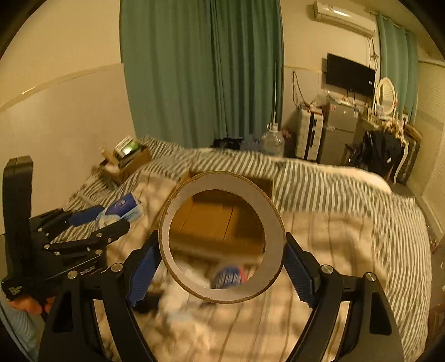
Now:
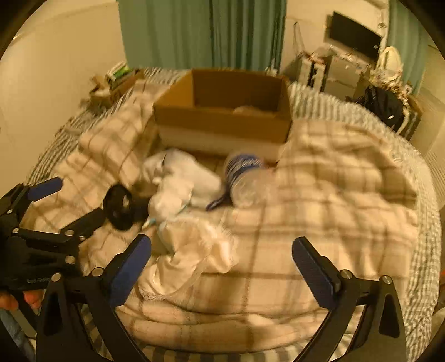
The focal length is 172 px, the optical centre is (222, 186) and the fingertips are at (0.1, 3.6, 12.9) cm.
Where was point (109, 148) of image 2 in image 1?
[123, 246]
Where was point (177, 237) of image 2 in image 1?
[177, 334]
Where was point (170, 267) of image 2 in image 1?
[173, 349]
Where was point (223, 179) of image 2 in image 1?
[212, 284]
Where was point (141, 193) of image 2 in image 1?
[152, 289]
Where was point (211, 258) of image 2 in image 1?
[198, 344]
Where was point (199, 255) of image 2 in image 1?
[190, 345]
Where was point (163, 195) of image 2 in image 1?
[168, 299]
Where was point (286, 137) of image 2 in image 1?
[263, 252]
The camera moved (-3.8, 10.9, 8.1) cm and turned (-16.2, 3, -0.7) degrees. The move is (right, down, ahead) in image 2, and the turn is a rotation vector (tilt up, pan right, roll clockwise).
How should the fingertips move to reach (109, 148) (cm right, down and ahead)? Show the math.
In image 1: (123, 246)
Lens distortion: too large to triangulate
Depth ≈ 25.7 cm
Right of the camera ≈ -20.5 cm
Down from the camera ≈ -7.0 cm
From the fingertips = (right, down, depth) - fingertips = (-20.5, -7.0, 25.7) - (0.1, 3.6, 12.9) = (-20.6, -10.6, 12.8) cm
Would the fingertips close on that exact spot? no
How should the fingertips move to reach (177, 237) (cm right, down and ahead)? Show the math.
In image 1: (177, 334)
Lens distortion: too large to triangulate
Depth ≈ 13.6 cm
Right of the camera ≈ -3.8 cm
Down from the camera ≈ 4.3 cm
From the fingertips = (right, down, depth) - fingertips = (-3.8, 4.3, 13.6) - (0.1, 3.6, 12.9) = (-3.9, 0.7, 0.7) cm
Would the fingertips close on that exact spot? maybe
